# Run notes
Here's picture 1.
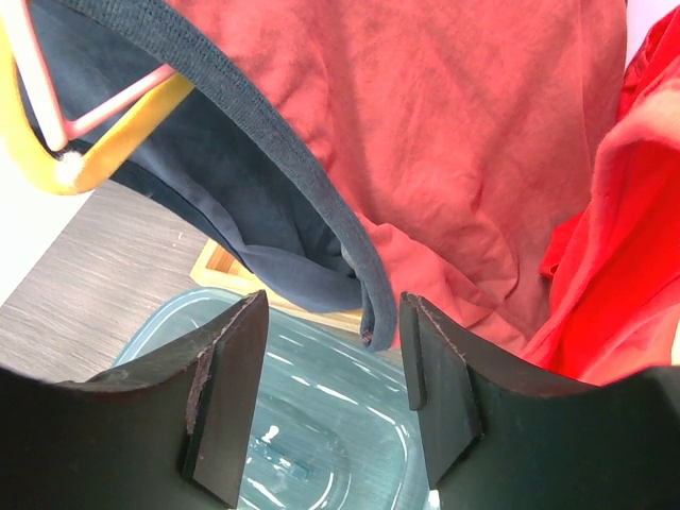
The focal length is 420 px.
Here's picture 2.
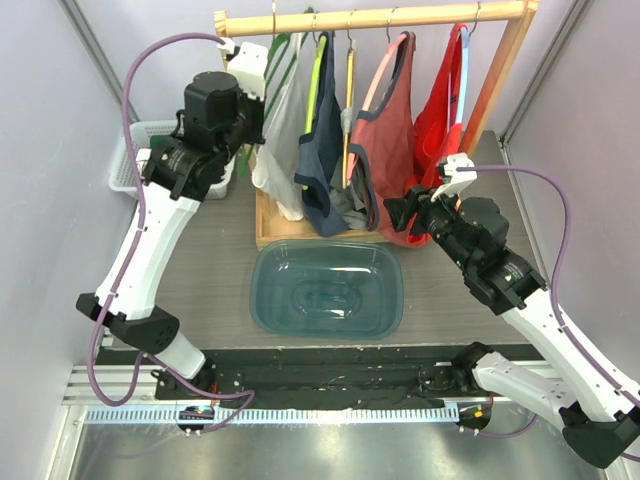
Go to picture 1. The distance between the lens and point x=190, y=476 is 7.8 cm.
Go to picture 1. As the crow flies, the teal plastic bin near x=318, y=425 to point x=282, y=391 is 5.8 cm.
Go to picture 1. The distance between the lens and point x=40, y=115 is 13.4 cm.
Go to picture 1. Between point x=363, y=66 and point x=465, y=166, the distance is 12.1 cm.
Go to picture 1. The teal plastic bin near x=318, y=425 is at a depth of 44.5 cm.
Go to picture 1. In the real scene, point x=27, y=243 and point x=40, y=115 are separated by 73.2 cm, point to point.
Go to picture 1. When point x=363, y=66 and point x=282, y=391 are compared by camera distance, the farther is point x=282, y=391.
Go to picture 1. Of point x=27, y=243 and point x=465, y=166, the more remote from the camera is point x=27, y=243.
